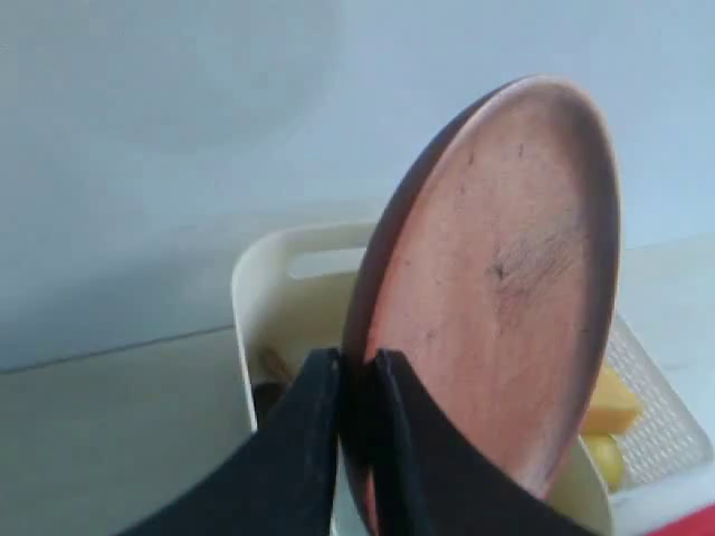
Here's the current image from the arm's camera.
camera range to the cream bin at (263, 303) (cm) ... 41
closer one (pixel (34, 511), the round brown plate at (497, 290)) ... round brown plate at (497, 290)
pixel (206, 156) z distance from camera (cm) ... 34
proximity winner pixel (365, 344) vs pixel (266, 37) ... pixel (365, 344)
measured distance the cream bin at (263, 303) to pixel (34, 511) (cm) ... 20
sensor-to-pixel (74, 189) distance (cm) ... 32
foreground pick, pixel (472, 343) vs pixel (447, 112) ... pixel (472, 343)
